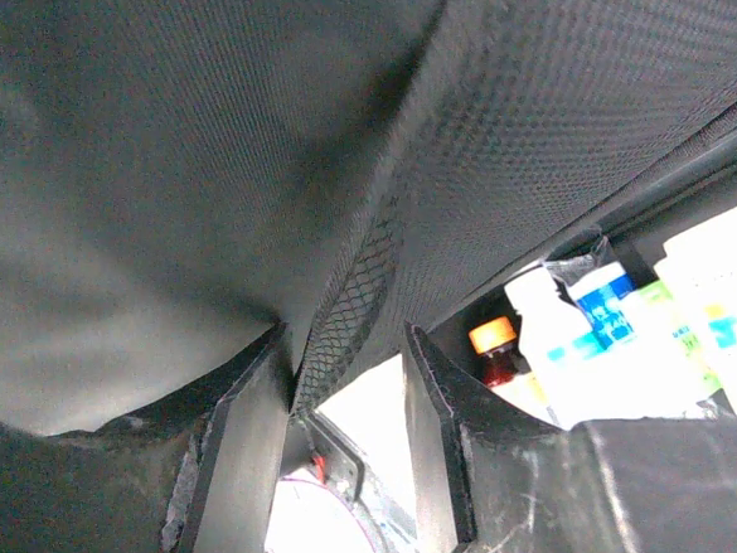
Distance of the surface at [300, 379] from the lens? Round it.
Roughly 14 centimetres from the viewpoint.

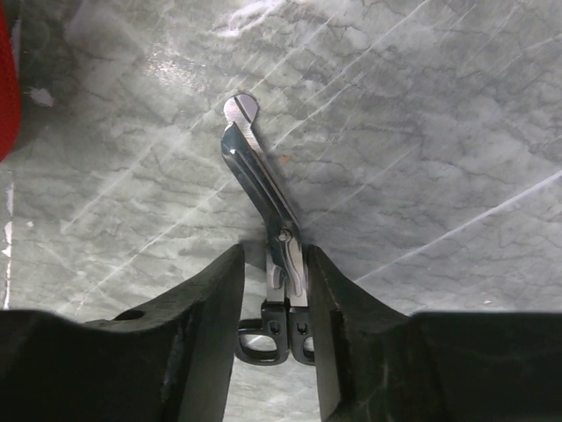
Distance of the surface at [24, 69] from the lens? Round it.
Roughly 11 centimetres from the viewpoint.

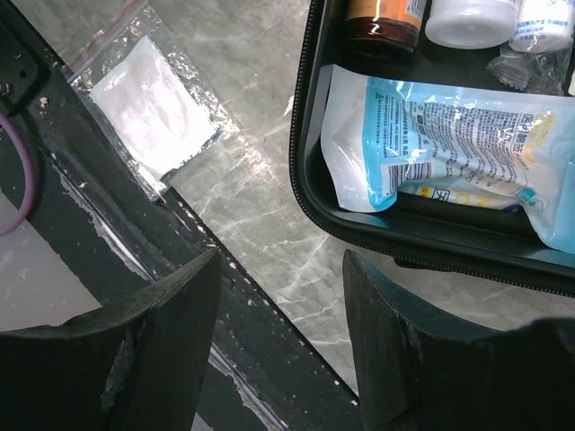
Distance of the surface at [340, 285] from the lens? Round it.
Roughly 26 centimetres from the viewpoint.

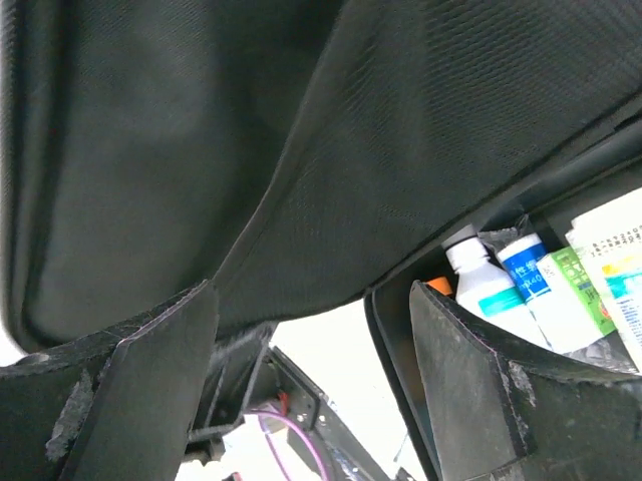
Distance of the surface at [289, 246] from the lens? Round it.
Roughly 19 centimetres from the viewpoint.

